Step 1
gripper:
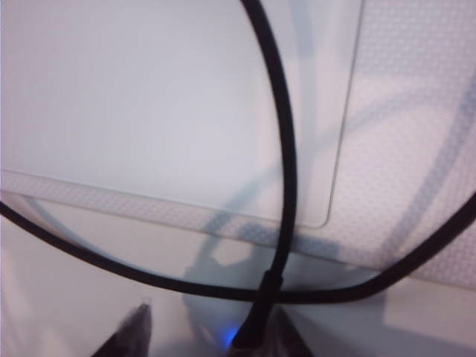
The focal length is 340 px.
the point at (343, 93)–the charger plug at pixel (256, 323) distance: 66 mm
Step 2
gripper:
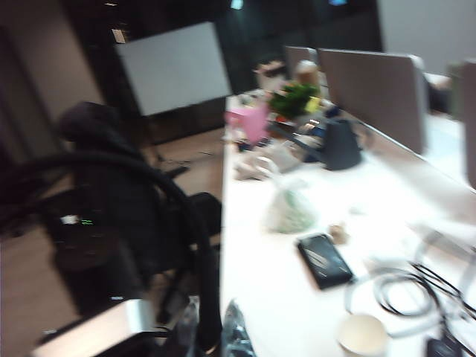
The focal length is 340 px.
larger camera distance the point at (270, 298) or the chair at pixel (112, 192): the chair at pixel (112, 192)
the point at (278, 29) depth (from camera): 4306 mm
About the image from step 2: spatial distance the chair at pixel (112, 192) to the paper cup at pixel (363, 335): 1303 mm
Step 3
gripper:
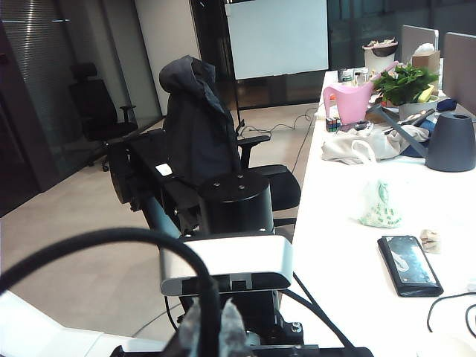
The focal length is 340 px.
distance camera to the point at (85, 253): 2438 mm
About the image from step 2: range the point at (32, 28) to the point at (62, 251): 5141 mm
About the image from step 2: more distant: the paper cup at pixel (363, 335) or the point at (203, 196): the point at (203, 196)
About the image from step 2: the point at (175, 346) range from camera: 77 mm
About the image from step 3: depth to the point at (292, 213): 2303 mm
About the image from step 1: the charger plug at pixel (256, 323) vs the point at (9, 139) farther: the point at (9, 139)
